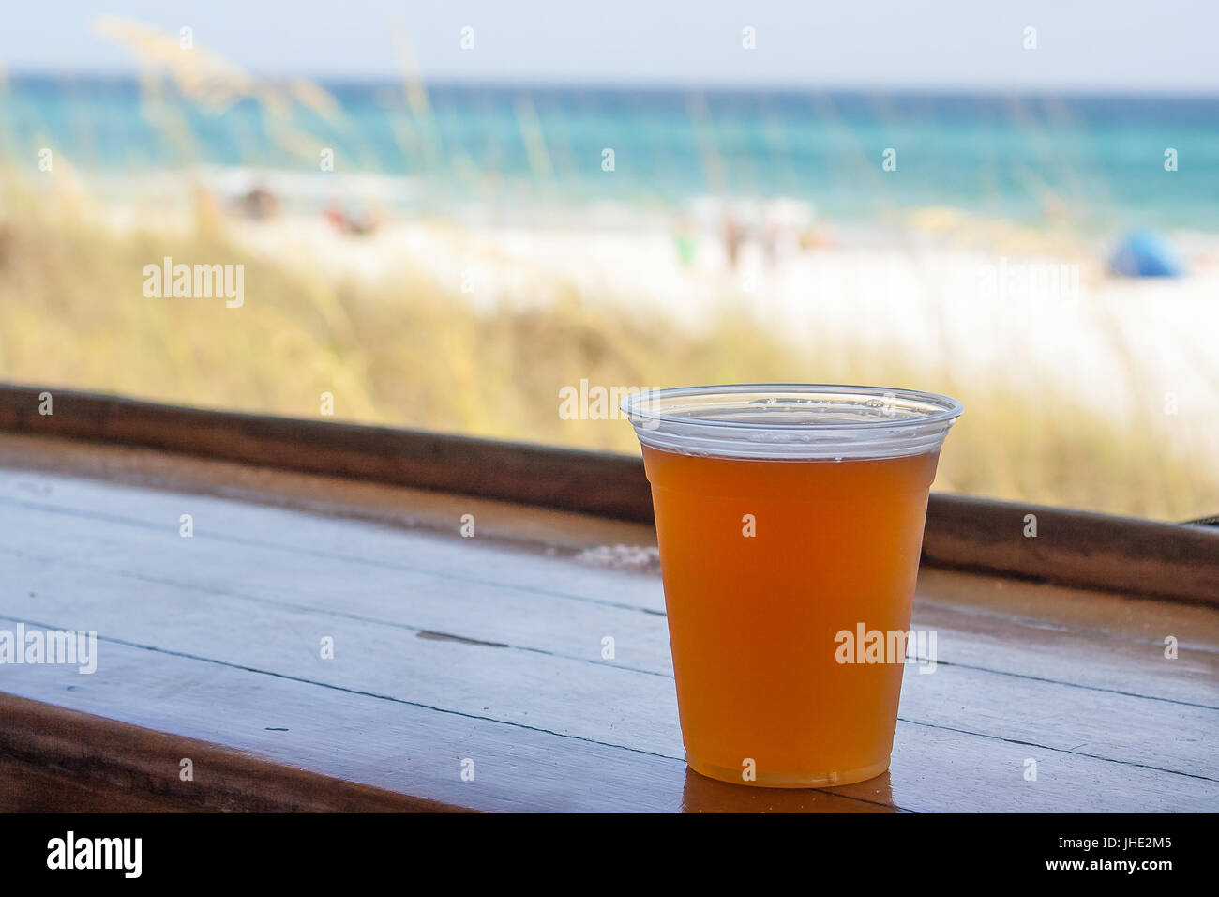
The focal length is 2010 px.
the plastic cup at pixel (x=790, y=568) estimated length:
0.119 m
